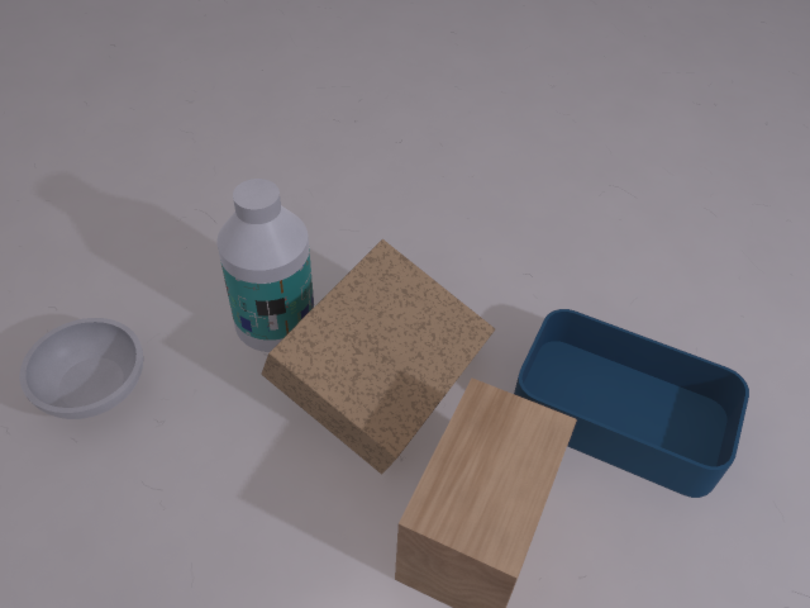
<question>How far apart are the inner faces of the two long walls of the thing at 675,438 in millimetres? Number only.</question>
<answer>82</answer>
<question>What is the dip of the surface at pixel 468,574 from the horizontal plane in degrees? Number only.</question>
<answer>90</answer>
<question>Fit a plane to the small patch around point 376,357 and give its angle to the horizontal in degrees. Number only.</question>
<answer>19</answer>
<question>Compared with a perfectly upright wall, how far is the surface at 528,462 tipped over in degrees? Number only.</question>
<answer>90</answer>
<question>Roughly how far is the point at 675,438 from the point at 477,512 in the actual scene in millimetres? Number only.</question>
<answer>195</answer>
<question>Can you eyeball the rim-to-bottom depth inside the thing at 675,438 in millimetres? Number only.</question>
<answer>35</answer>
